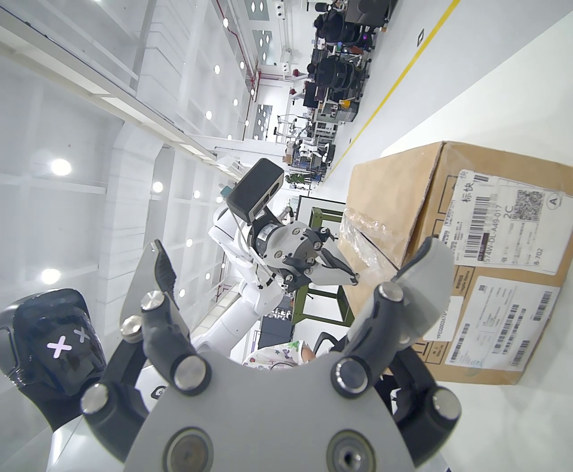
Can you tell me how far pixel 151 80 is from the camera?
4.20 m

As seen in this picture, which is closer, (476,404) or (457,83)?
(476,404)

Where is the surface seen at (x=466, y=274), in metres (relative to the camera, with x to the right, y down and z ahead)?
(0.177, 0.046, 0.190)

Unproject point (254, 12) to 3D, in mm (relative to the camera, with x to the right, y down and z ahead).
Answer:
(-695, -6064, 5689)

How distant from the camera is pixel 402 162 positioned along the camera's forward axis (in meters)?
0.23

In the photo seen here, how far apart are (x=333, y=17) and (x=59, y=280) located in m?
6.47

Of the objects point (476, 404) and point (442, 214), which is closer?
point (442, 214)

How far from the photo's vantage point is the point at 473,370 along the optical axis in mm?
207

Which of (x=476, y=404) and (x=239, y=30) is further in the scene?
(x=239, y=30)

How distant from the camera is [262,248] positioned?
297 mm

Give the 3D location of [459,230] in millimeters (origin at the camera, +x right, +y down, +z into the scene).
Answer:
(163, 4, 184)

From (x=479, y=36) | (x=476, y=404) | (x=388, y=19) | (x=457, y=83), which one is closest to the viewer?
(x=476, y=404)

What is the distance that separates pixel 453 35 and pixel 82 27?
15.371 feet

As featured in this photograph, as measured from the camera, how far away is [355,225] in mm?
388

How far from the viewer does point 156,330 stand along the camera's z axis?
0.07m

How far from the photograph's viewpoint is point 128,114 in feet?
12.93

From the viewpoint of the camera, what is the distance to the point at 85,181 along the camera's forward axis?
3.74 meters

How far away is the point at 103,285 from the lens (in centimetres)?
423.3

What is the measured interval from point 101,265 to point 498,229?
18.478ft

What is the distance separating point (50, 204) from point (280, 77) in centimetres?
664.8

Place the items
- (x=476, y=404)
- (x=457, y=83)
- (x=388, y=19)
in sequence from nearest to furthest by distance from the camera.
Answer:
(x=476, y=404) < (x=457, y=83) < (x=388, y=19)

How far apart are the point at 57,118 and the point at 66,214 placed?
1570mm

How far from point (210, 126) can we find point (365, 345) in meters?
7.22
